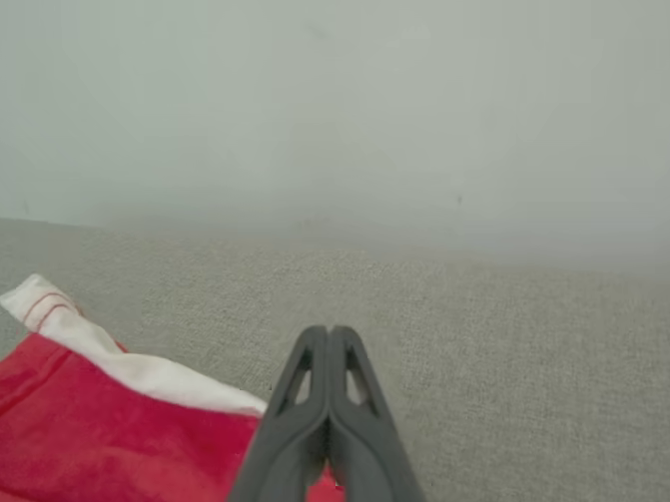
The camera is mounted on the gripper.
If you measured from the camera, would the spot at pixel (329,206) or the spot at pixel (263,275) be closer? Tell me briefly. Should be the spot at pixel (263,275).
how far between the spot at pixel (414,50) and the spot at pixel (393,245)
Report lengths in centimeters. Answer in a sentence. That's roughly 23 cm.
Looking from the camera, how much further away is the spot at pixel (199,201) than the spot at pixel (414,50)? Report lengths in centimeters. Tell me briefly. Estimated 22 cm.
Quick one: depth of the spot at pixel (564,318)? Report lengths in centimeters. Tell me briefly. Approximately 26 cm.
Estimate the distance from the camera to the spot at pixel (393,245). Report lengths in centimeters. Tell me briefly. Somewhere near 61 cm.
What's the camera's distance to the spot at pixel (132,310)? Report lengths in centimeters. Tell me briefly. Maybe 30 cm.
Estimate the distance that separates the spot at pixel (263,275) and the spot at pixel (329,206). Report lengths in centimeters. Tell me briefly. approx 30 cm
